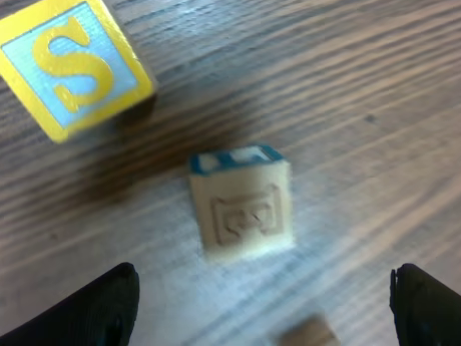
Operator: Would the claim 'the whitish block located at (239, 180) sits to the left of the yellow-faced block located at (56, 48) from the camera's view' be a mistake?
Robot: yes
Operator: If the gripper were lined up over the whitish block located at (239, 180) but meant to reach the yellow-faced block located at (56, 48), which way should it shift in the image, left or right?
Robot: left
